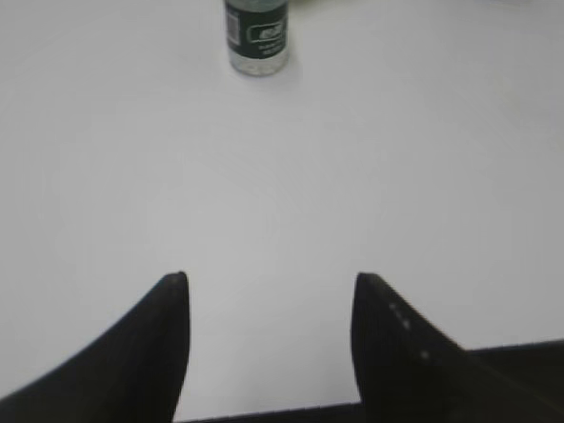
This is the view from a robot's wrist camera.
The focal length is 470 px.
Where does the bottle at pixel [256, 27] sit laterally compared with the fingertips? Tell me briefly. -> Approximately 0.7 centimeters left.
What distance separates the bottle at pixel [256, 27] from the camera? Tell me briefly. -> About 40.5 centimeters from the camera.
